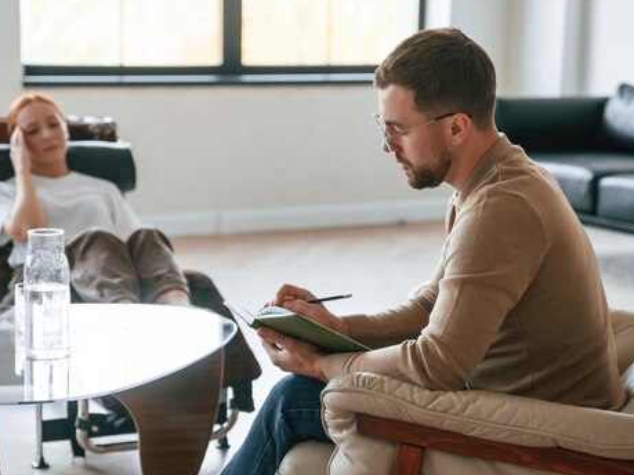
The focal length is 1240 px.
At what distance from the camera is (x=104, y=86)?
6.51m

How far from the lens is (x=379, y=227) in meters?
7.34

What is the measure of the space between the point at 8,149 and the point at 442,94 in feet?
7.49

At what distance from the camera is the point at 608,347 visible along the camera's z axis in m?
2.30

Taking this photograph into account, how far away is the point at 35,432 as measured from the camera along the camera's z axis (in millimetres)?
3621

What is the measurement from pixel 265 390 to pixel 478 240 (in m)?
2.14

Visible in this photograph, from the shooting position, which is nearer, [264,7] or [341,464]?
[341,464]

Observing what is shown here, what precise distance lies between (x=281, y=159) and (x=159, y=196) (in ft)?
2.54

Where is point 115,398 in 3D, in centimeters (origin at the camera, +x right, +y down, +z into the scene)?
(-52, 41, 317)

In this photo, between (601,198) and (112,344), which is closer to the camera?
(112,344)

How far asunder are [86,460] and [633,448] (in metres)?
1.82

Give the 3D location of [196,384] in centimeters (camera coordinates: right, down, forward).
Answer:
(-29, 36, 301)

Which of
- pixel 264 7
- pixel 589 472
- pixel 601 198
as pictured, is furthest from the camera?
pixel 264 7

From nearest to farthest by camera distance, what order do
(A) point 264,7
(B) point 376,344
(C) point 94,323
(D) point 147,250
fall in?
(B) point 376,344 → (C) point 94,323 → (D) point 147,250 → (A) point 264,7

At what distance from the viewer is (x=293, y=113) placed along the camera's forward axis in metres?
7.09

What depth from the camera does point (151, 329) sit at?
309cm

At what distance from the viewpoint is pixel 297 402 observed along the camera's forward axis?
235 centimetres

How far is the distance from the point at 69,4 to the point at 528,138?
8.41ft

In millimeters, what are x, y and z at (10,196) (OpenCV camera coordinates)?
(-992, -132, 3988)

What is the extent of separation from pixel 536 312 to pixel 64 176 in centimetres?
234

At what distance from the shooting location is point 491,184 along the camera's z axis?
2203 millimetres

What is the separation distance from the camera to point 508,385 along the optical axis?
2304mm

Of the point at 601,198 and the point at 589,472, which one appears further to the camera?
the point at 601,198
